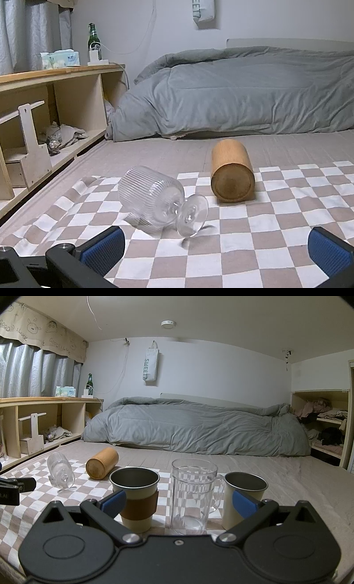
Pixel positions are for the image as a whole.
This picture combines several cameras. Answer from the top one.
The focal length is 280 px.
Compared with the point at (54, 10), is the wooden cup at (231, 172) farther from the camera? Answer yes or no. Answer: No.
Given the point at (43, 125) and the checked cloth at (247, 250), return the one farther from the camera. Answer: In this photo, of the point at (43, 125) and the checked cloth at (247, 250), the more distant one is the point at (43, 125).
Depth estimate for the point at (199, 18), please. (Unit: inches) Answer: The estimated depth of the point at (199, 18) from the camera is 51.4 inches.
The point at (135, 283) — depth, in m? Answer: The point at (135, 283) has a depth from the camera of 0.274 meters.
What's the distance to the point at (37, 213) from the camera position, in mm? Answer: The camera is separated from the point at (37, 213) by 535 millimeters.
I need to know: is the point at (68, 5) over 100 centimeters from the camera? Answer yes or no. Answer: Yes.
